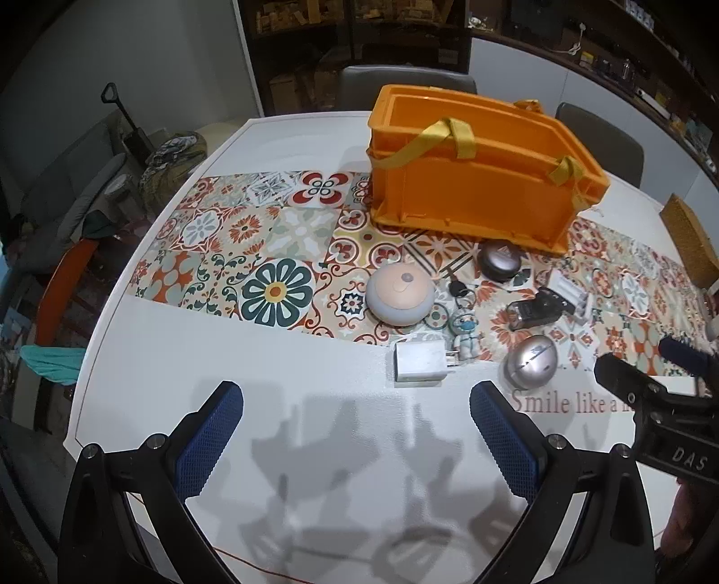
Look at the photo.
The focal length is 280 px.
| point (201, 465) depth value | 0.069 meters. |
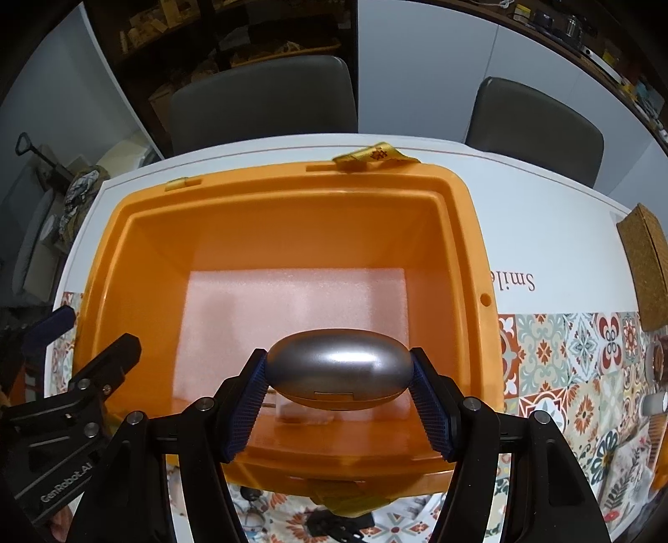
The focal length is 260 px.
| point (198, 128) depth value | 0.388 meters. |
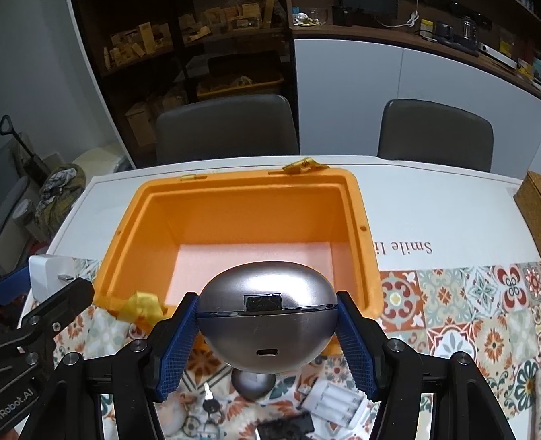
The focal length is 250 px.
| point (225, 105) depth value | 0.575 meters. |
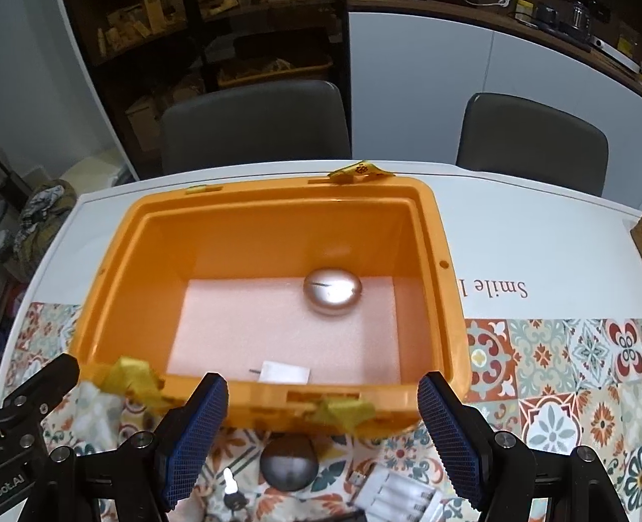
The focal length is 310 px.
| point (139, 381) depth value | 0.160 meters. |
